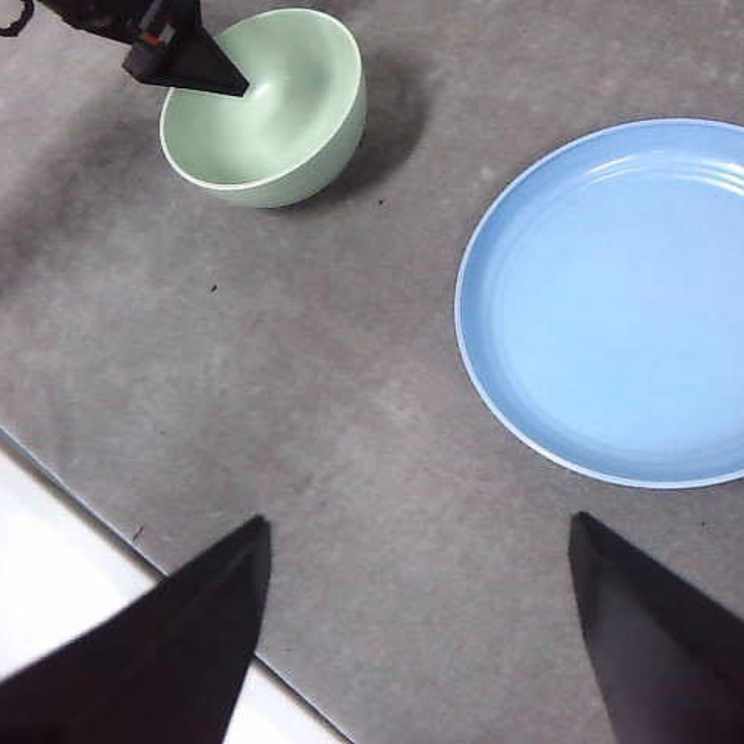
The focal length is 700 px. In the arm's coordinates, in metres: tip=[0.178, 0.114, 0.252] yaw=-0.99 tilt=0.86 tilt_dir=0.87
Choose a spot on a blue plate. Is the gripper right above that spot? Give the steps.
Blue plate: pixel (671, 287)
Where the gripper would land: (573, 643)
Offset right in the picture ≈ 0.067 m
Offset up in the picture ≈ 0.171 m
Picture right, in the arm's axes = (cos(yaw), sin(yaw)) = (cos(-0.99), sin(-0.99)) = (0.549, -0.836)
Picture up, in the arm's axes = (-sin(yaw), cos(yaw)) = (0.836, 0.549)
Move = offset right × picture right + offset up × picture up = 0.067 × (0.549, -0.836) + 0.171 × (0.836, 0.549) = (0.180, 0.038) m
Goal = tip + move = (0.178, 0.114) + (0.180, 0.038) = (0.358, 0.152) m
Length of the move = √(0.180² + 0.038²) = 0.184 m
Lined up (within 0.02 m)? 0.184 ≥ 0.02, so no
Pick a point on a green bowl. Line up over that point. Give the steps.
Green bowl: pixel (265, 148)
Where the gripper would land: (573, 643)
Offset right in the picture ≈ -0.177 m
Offset up in the picture ≈ 0.319 m
Picture right, in the arm's axes = (cos(yaw), sin(yaw)) = (cos(-0.99), sin(-0.99)) = (0.549, -0.836)
Picture up, in the arm's axes = (-sin(yaw), cos(yaw)) = (0.836, 0.549)
Move = offset right × picture right + offset up × picture up = -0.177 × (0.549, -0.836) + 0.319 × (0.836, 0.549) = (0.170, 0.323) m
Goal = tip + move = (0.178, 0.114) + (0.170, 0.323) = (0.348, 0.437) m
Length of the move = √(0.170² + 0.323²) = 0.365 m
Lined up before the move (within 0.02 m)? 0.365 ≥ 0.02, so no
